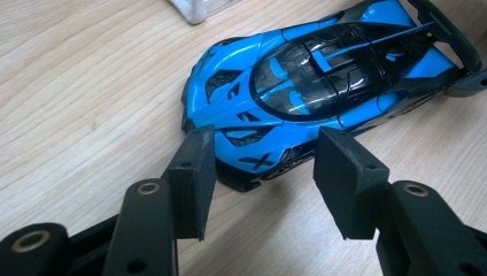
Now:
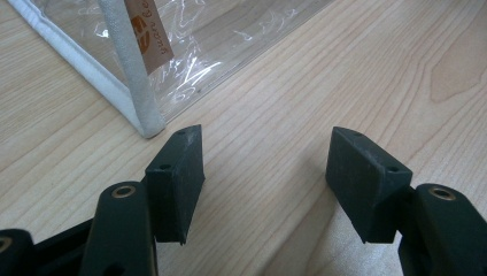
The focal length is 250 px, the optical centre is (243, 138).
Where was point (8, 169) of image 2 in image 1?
[87, 30]
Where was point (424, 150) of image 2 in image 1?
hidden
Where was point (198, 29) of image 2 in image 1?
out of view
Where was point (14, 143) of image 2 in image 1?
[88, 13]
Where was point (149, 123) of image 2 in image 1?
[198, 10]
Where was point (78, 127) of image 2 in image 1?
[138, 9]
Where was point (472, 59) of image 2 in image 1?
hidden
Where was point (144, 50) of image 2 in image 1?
out of view
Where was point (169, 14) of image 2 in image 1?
out of view
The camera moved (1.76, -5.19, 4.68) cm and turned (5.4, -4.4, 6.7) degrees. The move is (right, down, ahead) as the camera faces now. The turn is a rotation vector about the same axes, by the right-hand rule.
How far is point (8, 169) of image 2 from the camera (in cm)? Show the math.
Match in image 1: (87, 30)
Lens distortion: small
Without the rotation = (87, 30) rotated by (-5.4, 4.4, -6.7) degrees = (108, 77)
Parallax in x = 108 − 8 = 100 px
Pixels from centre = 108 − 243 = -135 px
Depth = (focal length × move right − pixels from centre × move ahead) ÷ parallax = (250 × 1.76 − (-135) × 4.68) ÷ 100 = (440 − (-631.8)) ÷ 100 = 1071.8 ÷ 100 = 10.7 cm
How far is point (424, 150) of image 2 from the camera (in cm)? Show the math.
Match in image 1: hidden, so can't triangulate
Estimated depth ≈ 11.4 cm
